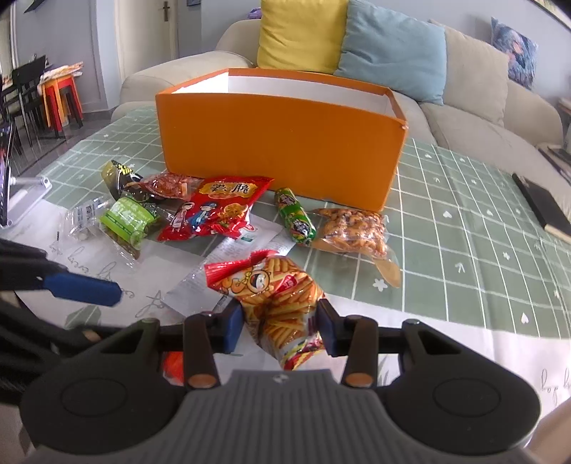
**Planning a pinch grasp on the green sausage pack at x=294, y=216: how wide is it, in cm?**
Approximately 2.3 cm.

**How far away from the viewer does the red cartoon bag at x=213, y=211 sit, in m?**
Close to 0.242 m.

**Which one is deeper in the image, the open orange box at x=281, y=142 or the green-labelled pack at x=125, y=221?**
I'd go with the open orange box.

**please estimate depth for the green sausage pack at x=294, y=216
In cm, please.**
About 25.0 cm from the camera.

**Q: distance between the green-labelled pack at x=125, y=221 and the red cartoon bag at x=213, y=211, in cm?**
Around 8.6 cm, point to point.

